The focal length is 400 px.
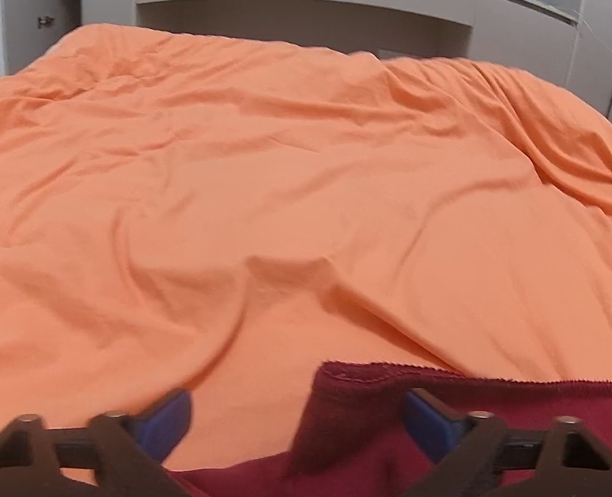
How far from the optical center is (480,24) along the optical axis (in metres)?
1.320

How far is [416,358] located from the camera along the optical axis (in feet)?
0.838

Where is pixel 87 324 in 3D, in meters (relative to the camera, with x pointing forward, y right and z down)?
(0.252, -0.156, 0.051)

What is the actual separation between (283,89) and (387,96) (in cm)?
19.0

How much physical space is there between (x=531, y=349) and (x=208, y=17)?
1.780 m

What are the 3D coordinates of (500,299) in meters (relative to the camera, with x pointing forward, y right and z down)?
(0.316, 0.168, 0.040)

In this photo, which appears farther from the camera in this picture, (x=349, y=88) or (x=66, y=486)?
(x=349, y=88)

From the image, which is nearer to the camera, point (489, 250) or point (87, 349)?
point (87, 349)

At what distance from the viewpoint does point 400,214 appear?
410 millimetres

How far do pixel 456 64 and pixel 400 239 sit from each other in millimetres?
553

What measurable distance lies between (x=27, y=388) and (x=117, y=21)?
1734 mm

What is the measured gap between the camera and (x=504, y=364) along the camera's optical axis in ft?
0.828

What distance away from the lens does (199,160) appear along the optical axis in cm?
49.8

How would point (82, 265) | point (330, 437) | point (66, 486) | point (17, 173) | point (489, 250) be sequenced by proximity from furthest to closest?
point (17, 173)
point (489, 250)
point (82, 265)
point (330, 437)
point (66, 486)

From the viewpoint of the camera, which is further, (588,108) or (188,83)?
(188,83)

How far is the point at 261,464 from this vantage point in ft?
0.587

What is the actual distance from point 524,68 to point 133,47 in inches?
57.40

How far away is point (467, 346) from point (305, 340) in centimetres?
11.6

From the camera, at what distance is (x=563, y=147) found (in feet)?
1.993

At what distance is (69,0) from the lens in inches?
59.45

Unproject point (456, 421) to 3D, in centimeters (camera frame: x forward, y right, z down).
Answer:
(10.7, 4.6, 5.1)

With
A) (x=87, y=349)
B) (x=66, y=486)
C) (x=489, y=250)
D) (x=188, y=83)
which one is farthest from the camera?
(x=188, y=83)

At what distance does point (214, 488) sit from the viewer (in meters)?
0.163
